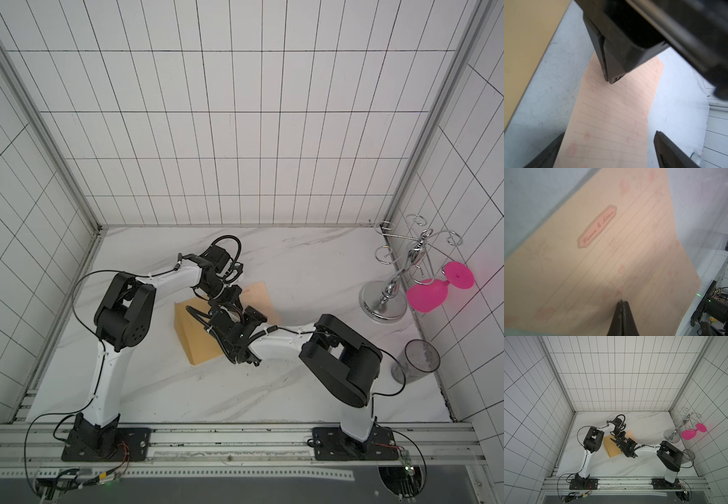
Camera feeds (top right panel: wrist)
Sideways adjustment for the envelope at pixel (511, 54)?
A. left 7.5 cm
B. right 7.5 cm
A

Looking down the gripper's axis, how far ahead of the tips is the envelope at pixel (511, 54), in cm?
1.0 cm

